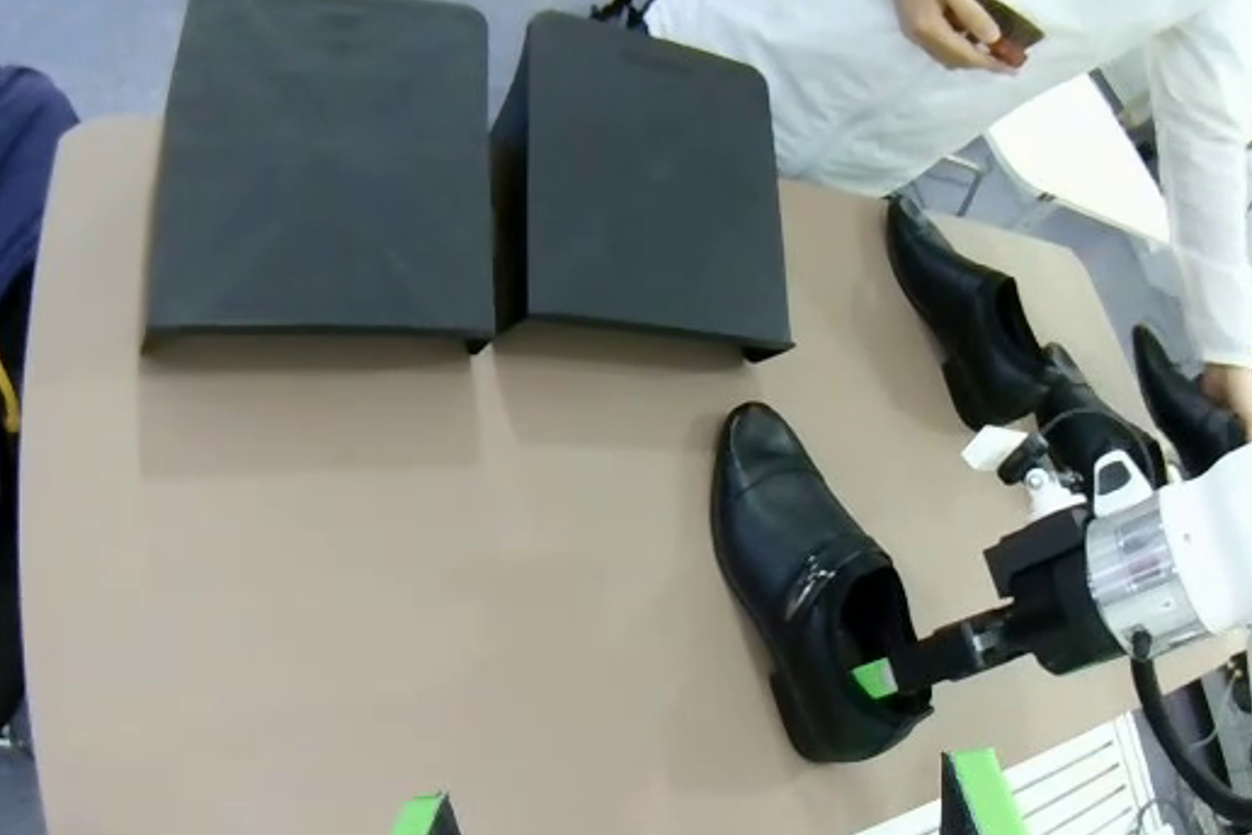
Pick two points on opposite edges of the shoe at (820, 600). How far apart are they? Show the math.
Physical size ≈ 27.0 cm
Endpoints: (742, 406), (882, 752)
Size in the image = sqrt((882 - 742)^2 + (752 - 406)^2) = 373 px
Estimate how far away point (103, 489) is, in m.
0.43
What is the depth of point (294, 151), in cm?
46.4
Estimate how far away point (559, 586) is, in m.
0.56
